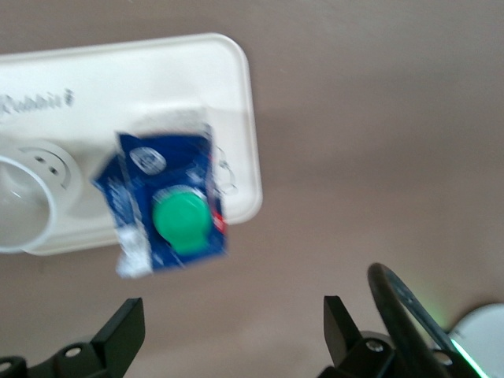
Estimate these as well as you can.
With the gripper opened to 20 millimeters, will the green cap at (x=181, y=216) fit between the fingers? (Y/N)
N
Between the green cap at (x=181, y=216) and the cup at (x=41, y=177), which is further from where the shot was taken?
cup
